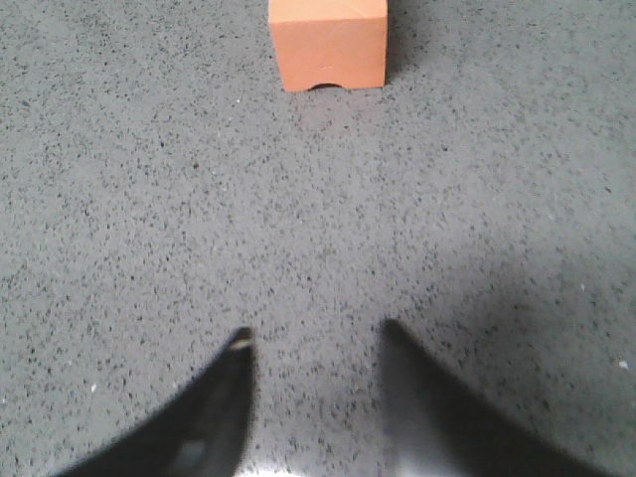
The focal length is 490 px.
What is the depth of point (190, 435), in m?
0.071
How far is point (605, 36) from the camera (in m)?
0.305
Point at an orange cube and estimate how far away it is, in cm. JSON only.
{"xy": [330, 42], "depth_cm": 26.6}
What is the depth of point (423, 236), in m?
0.267
